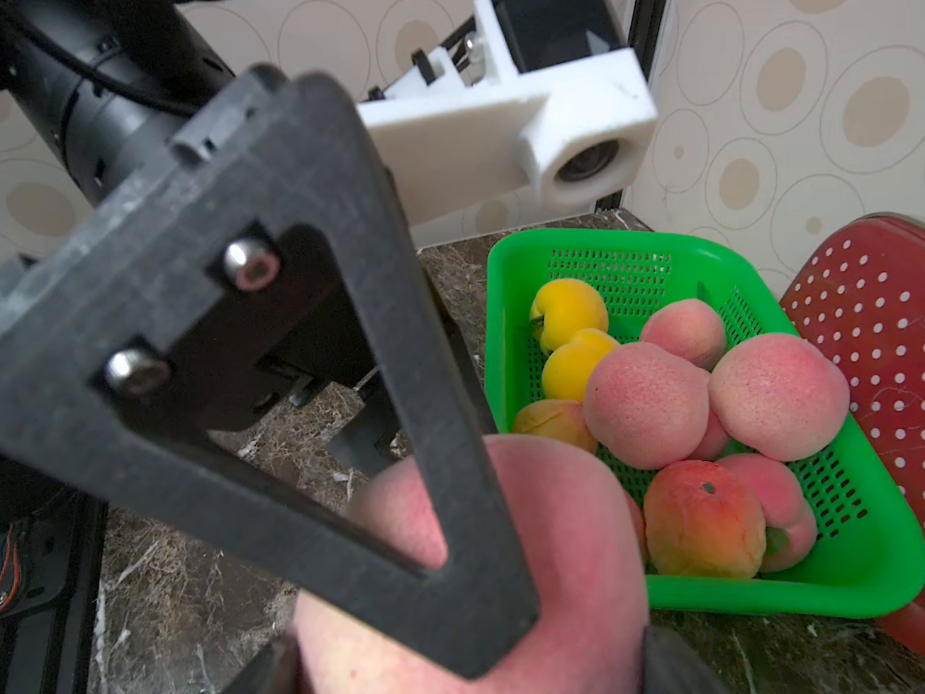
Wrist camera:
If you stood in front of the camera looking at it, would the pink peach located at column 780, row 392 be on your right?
no

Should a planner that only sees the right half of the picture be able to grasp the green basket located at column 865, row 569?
yes

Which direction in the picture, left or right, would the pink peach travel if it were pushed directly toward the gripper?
left

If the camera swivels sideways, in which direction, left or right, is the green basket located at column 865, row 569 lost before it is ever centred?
left

